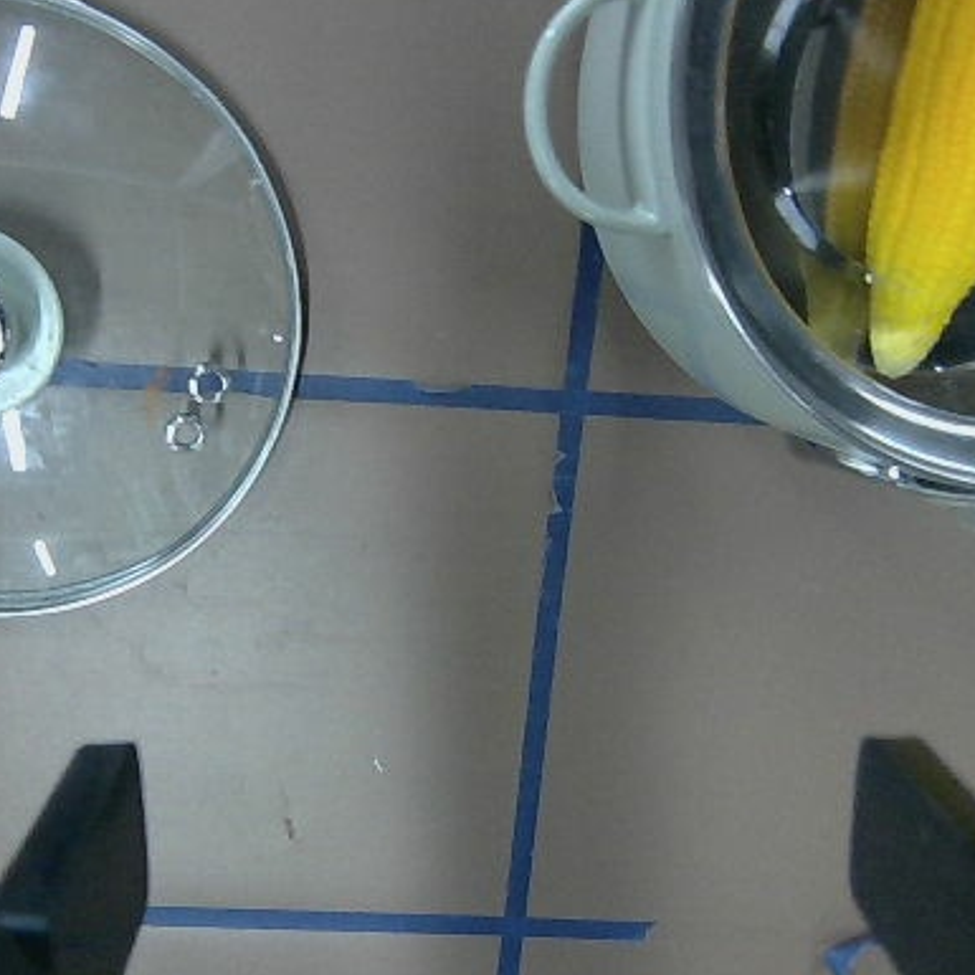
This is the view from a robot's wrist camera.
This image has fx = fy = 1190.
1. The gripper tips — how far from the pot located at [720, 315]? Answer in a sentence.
Measured at the fingertips, my distance to the pot located at [720, 315] is 203 mm.
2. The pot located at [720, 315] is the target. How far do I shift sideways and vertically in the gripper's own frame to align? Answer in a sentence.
The sideways and vertical offset from the gripper's axis to the pot located at [720, 315] is 70 mm to the right and 50 mm up.
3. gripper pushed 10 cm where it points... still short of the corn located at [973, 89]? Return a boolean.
true
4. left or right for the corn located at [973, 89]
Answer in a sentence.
The side of the gripper that the corn located at [973, 89] is on is the right.
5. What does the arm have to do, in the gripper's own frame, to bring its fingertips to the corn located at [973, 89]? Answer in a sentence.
In the end effector's own frame, reaching the corn located at [973, 89] takes a move of 152 mm to the right, 114 mm up and 227 mm forward.
